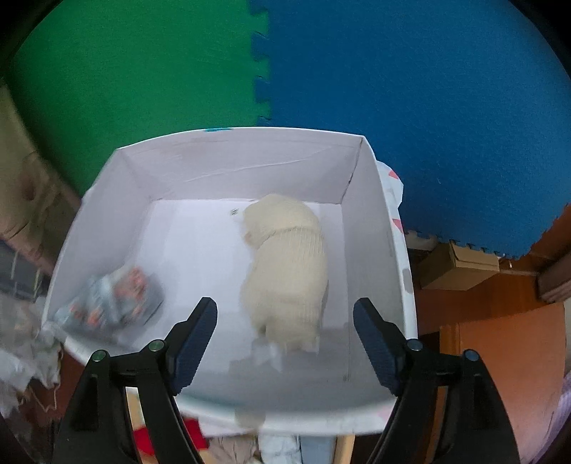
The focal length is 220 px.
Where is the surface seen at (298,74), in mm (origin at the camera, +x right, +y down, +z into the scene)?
(22, -255, 270)

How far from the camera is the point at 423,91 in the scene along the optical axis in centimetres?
23.2

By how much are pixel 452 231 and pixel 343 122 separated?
0.439 m

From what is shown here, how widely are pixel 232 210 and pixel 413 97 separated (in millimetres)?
331

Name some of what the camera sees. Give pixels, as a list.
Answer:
- white box [228,160]

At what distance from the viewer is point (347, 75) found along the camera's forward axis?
0.834ft

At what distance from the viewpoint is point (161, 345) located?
0.225ft

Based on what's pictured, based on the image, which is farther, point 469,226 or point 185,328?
point 469,226

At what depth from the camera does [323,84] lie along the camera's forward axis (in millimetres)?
278

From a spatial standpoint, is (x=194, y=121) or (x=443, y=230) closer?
(x=194, y=121)

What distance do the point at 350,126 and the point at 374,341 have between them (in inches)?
14.22

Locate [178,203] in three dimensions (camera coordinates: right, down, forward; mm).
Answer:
(-159, -54, 299)

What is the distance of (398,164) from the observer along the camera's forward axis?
37.4 centimetres

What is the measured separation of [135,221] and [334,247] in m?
0.279

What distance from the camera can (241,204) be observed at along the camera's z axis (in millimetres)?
299

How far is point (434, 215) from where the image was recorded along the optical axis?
1.514ft

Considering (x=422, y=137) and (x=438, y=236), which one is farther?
(x=438, y=236)

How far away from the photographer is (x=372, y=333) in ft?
0.279
